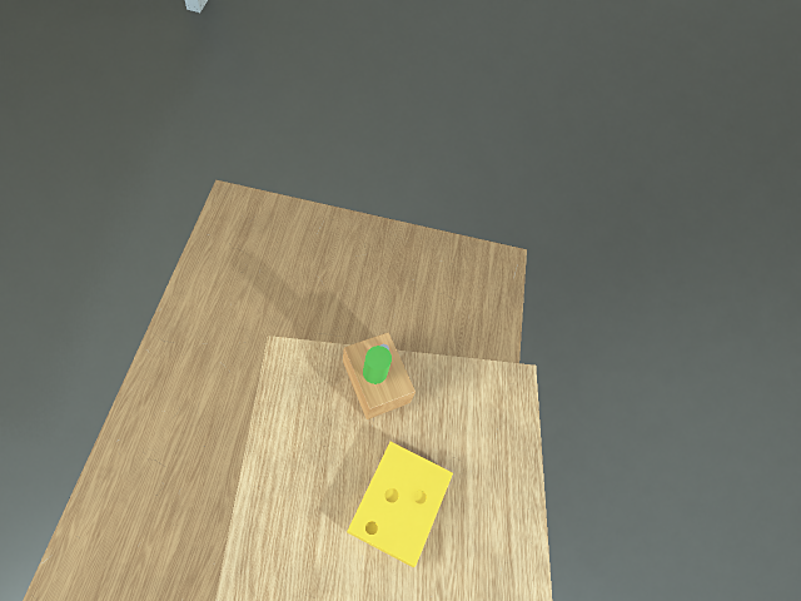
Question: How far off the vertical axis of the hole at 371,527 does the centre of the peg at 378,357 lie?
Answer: 0.208 m.

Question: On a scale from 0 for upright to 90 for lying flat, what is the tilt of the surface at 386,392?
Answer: 90 deg.

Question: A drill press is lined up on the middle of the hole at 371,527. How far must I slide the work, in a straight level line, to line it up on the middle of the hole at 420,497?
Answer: 0.077 m.

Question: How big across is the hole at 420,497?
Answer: 0.018 m.

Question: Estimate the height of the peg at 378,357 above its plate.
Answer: 0.055 m.

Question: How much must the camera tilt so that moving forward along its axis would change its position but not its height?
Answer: 60 deg.

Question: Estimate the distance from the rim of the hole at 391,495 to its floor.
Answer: 0.005 m.

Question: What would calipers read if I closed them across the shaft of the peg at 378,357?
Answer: 0.036 m.

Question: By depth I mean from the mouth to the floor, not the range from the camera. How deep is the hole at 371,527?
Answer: 0.007 m.

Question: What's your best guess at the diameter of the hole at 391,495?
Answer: 0.019 m.

